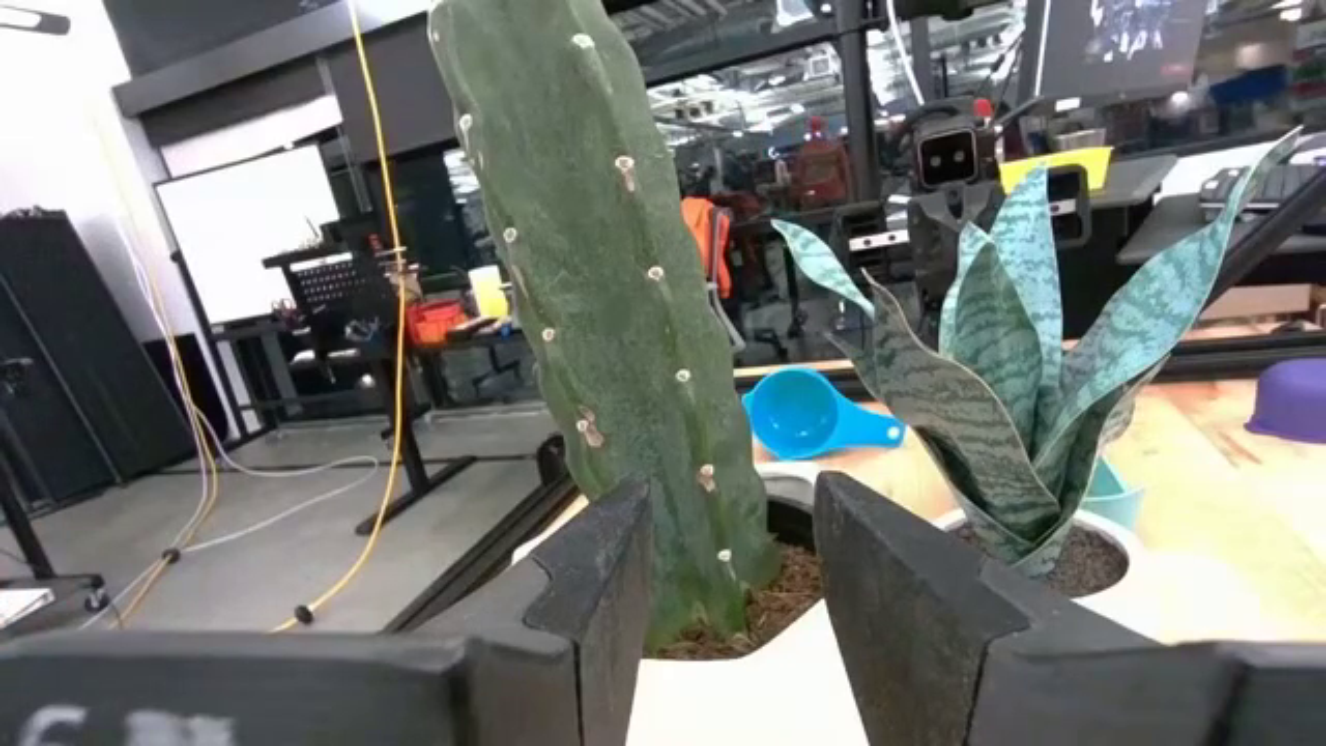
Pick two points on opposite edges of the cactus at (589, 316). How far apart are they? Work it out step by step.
True size ~ 5.5 cm
Endpoints: (526, 337), (703, 279)
Size in the image = sqrt((703 - 526)**2 + (337 - 279)**2) = 186 px
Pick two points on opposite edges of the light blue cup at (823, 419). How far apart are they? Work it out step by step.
True size ~ 7.4 cm
Endpoints: (817, 373), (828, 451)
Size in the image = sqrt((828 - 817)**2 + (451 - 373)**2) = 79 px
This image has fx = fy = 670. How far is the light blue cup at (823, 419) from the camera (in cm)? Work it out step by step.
Depth = focal length * true size / size in the image = 670 * 7.4 / 79 = 62.8 cm
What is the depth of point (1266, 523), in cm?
40.7
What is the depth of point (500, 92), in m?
0.179
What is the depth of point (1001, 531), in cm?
28.5
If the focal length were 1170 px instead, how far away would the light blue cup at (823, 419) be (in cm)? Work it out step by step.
Depth = focal length * true size / size in the image = 1170 * 7.4 / 79 = 109.6 cm
